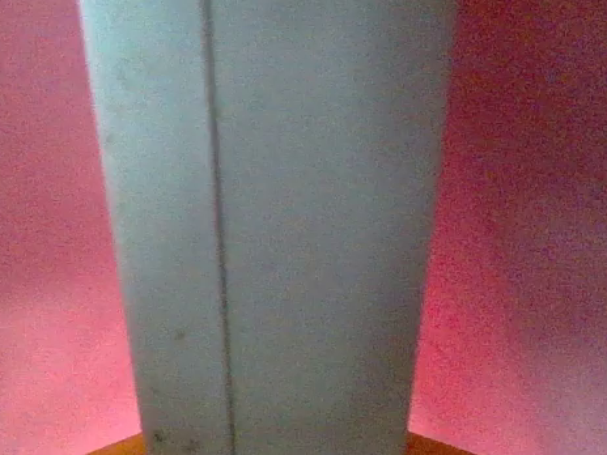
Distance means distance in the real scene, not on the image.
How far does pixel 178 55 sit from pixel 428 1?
20 mm

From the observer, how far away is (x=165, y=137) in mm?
43

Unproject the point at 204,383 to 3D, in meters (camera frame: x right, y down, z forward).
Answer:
(-0.010, 0.016, 0.050)

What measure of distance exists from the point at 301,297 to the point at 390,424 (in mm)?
17

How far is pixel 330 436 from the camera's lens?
0.053 meters

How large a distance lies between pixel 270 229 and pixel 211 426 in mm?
22

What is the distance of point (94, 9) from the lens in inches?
1.56

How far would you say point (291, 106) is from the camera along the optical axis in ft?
0.140

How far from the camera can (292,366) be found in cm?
5.0

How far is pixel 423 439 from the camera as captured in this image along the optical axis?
79mm

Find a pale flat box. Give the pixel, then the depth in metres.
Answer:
(289,226), 0.046 metres

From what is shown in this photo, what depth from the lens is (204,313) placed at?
0.156ft

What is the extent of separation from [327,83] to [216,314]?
0.023 meters

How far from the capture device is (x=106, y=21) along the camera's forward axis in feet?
0.131

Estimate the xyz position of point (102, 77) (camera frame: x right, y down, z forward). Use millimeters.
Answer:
(-16, -12, 41)
